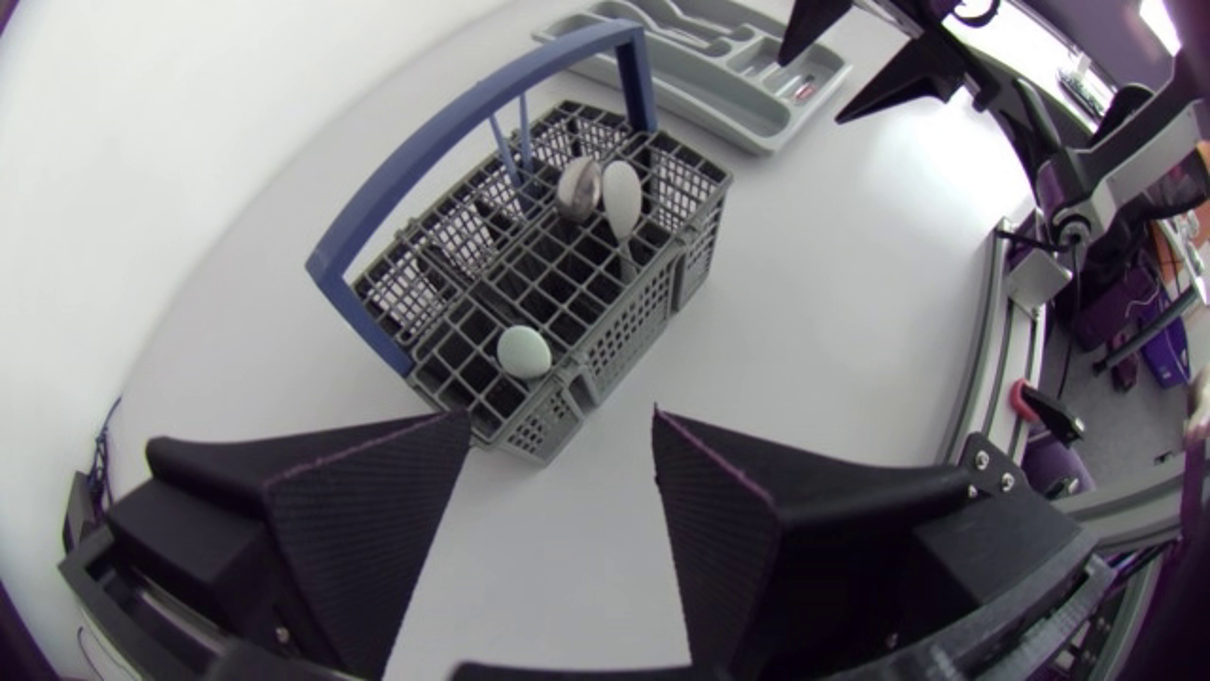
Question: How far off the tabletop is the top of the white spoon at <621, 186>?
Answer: It reaches 15.8 cm.

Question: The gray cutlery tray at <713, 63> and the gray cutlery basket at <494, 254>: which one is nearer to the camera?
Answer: The nearer one is the gray cutlery basket.

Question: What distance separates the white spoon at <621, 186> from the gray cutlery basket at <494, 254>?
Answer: About 8.2 cm apart.

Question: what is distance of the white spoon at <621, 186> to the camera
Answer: 21.2 cm, roughly.

